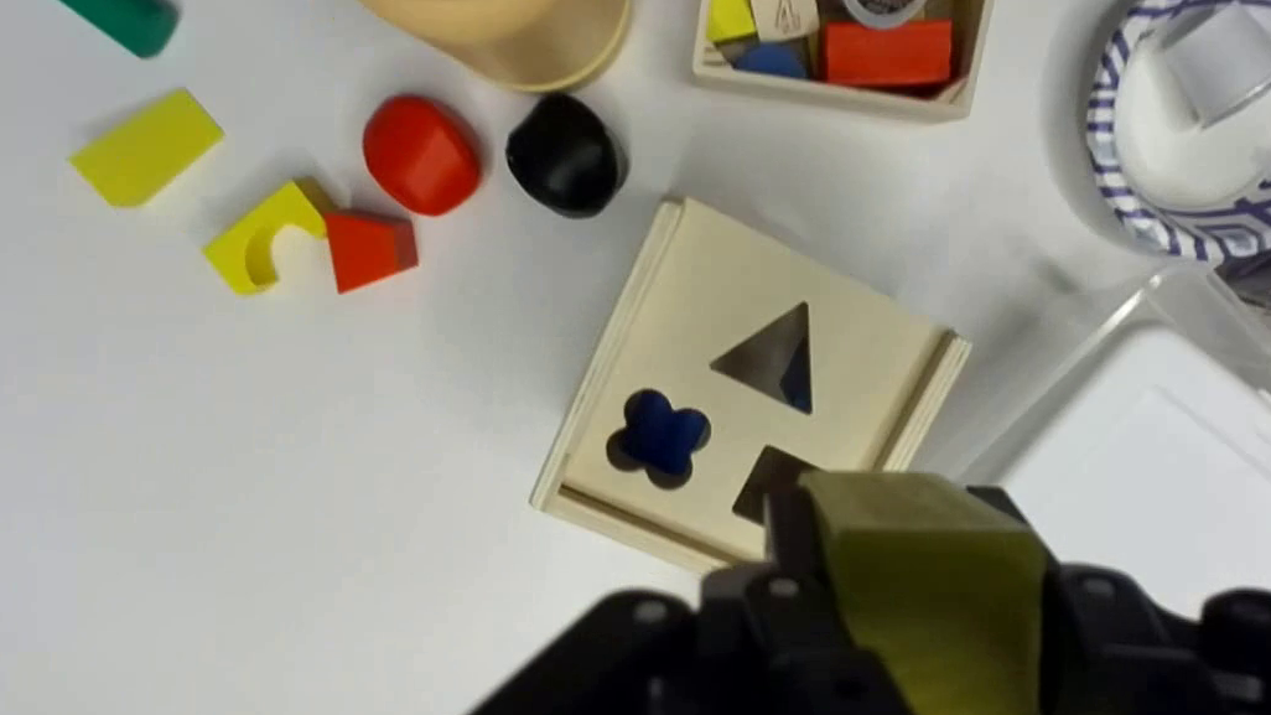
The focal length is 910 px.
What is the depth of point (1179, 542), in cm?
42.4
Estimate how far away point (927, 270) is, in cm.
50.4
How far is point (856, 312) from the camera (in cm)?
37.5
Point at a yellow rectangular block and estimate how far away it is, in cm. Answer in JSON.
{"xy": [945, 618], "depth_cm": 13.3}
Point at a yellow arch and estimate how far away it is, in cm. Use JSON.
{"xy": [265, 234], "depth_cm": 46.1}
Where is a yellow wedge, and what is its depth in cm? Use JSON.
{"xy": [148, 146], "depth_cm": 45.5}
